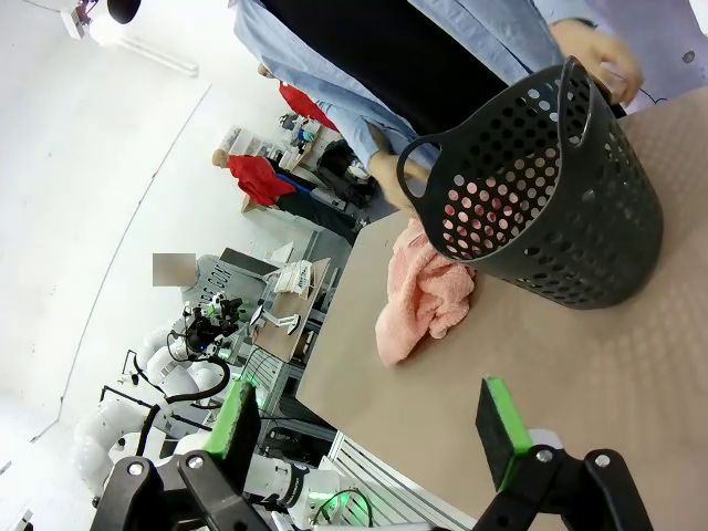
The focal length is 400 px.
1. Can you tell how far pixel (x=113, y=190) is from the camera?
Approximately 138.6 inches.
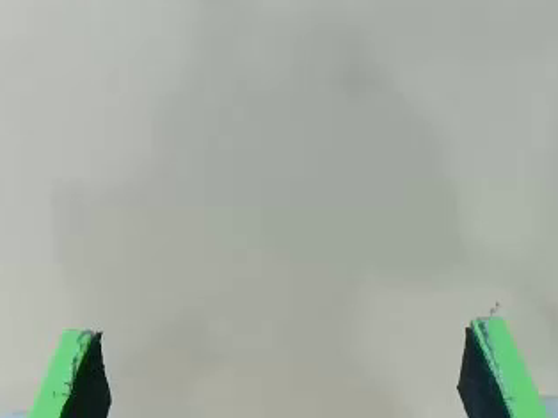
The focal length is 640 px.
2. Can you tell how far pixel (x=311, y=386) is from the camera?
Approximately 9.5 inches.
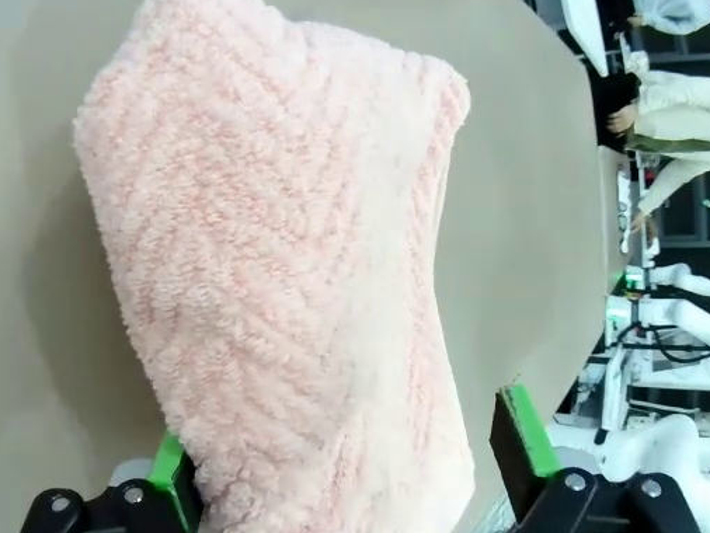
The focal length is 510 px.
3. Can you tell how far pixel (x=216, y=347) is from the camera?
Approximately 4.3 inches.
